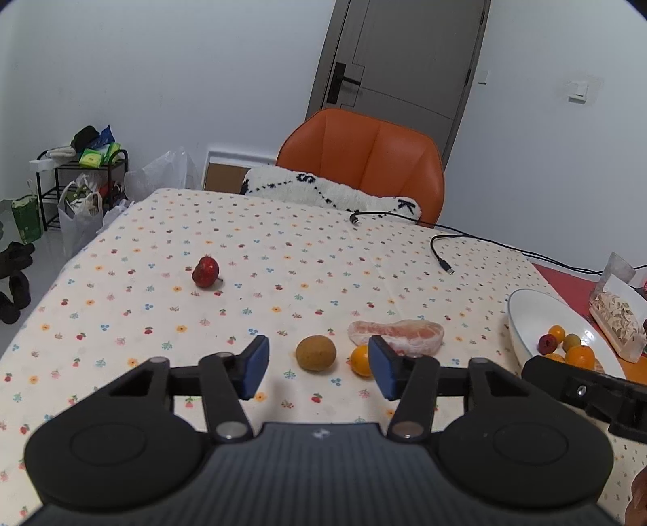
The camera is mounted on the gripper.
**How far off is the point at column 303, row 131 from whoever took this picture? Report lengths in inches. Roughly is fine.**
31 inches

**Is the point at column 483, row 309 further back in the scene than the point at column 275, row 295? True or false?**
True

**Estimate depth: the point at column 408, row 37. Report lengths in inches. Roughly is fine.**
48 inches

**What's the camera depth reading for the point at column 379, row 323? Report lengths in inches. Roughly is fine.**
10 inches

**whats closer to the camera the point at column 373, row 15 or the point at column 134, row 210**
The point at column 134, row 210

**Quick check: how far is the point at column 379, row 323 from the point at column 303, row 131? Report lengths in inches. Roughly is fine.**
27 inches

